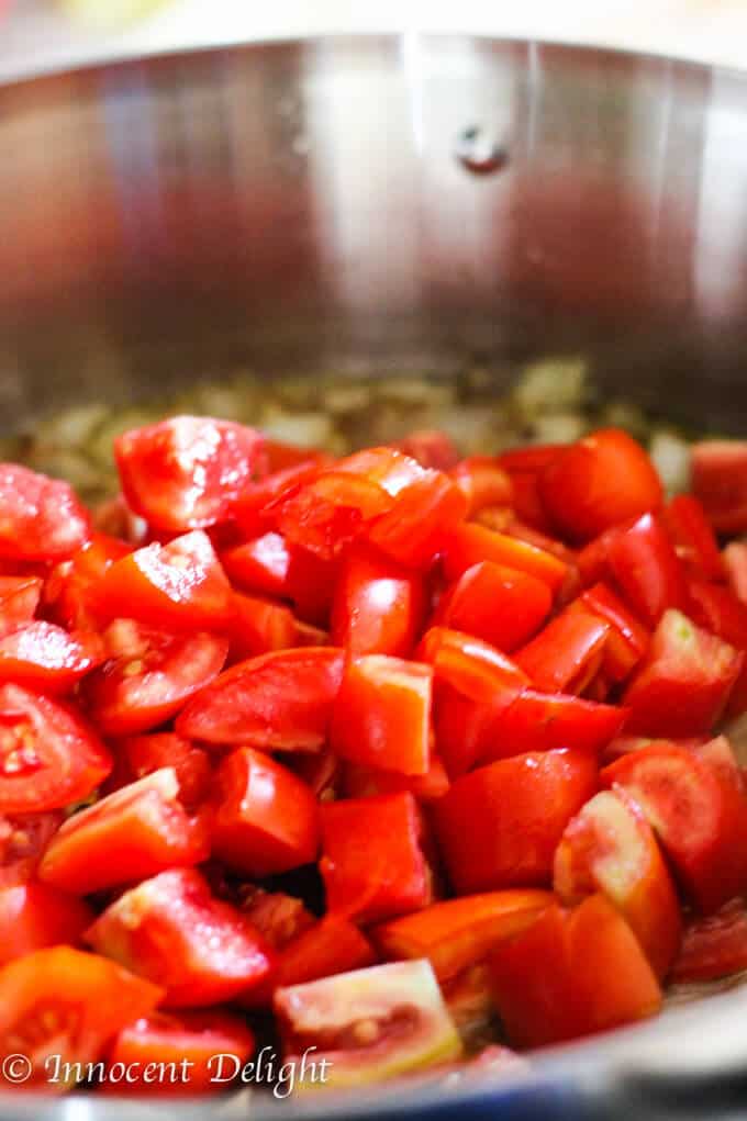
Q1. width of the tomato wedge near (182, 940) (centimeters)? Leave out the unit.
A1. 2.3

Q2. Tell me the distance from the viewpoint to the tomato wedge near (182, 940). Measure in centimeters. Leave out the unit.
A2. 33.9

Q3. How far into the scene is the tomato chunk near (622, 871), counting from the camera (centimeters)? Leave out the unit.
A3. 35.3

Q4. I need the width of the tomato chunk near (622, 871). Measure in centimeters. Leave out the unit.
A4. 2.0

